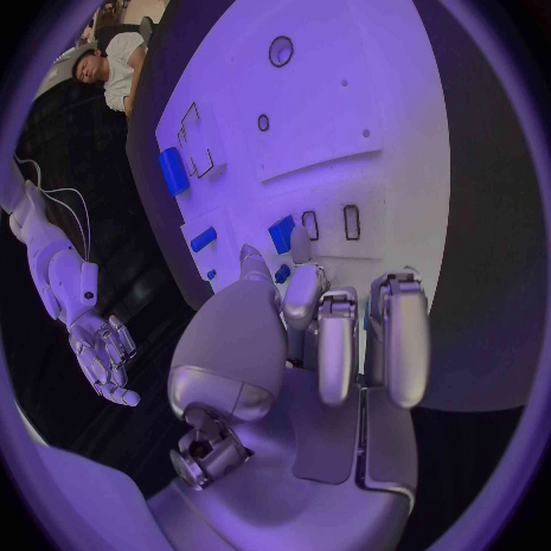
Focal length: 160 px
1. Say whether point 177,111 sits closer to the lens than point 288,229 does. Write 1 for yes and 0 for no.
0
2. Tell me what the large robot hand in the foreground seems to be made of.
It seems to be made of smooth grey metal or hard plastic.
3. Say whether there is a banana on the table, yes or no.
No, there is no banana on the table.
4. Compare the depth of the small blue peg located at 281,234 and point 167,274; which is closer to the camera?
the small blue peg located at 281,234
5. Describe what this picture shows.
A grey robot hand reaches over a white table with blue pieces and sheets marked with dark outlines, while another robot hand hangs to the left and a person in a white shirt is in the background.
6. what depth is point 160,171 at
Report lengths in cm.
27.6 cm
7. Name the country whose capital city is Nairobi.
Kenya
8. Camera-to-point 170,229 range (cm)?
36.7 cm
